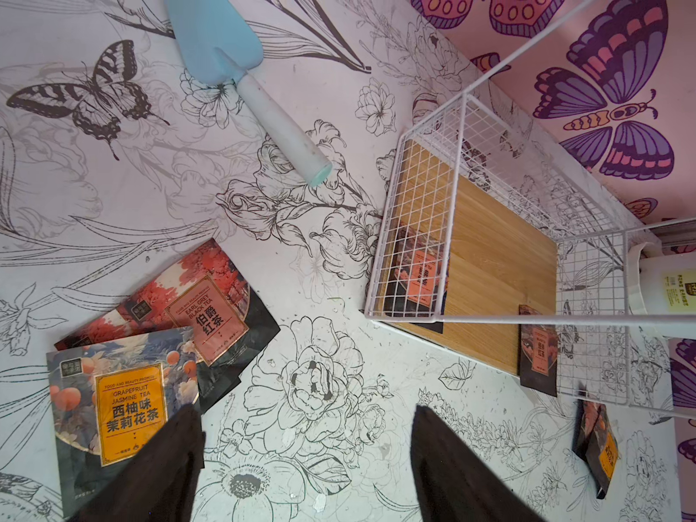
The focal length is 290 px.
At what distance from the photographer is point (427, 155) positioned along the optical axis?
34.3 cm

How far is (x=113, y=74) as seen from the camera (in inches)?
7.51

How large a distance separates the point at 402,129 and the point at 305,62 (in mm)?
128

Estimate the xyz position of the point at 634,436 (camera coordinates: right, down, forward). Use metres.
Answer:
(0.445, 0.259, 0.536)

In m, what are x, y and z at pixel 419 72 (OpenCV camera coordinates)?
(0.086, -0.221, 0.378)

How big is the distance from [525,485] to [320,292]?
33.8cm

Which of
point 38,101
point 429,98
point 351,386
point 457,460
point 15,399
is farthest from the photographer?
point 429,98

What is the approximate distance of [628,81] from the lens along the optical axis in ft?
1.51

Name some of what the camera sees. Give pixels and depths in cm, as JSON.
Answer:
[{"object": "light blue trowel", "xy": [249, 77], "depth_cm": 23.4}]

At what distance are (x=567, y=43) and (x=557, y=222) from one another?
0.23m

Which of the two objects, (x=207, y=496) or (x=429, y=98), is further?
(x=429, y=98)

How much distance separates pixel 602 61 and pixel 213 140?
0.52 m

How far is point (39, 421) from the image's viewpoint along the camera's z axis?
0.491ft

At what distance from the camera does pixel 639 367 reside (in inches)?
23.03

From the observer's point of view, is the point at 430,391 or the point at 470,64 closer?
the point at 430,391

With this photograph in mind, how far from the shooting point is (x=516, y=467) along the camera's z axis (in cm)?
37.2

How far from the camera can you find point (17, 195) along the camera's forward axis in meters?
0.15

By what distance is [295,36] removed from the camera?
0.932 ft
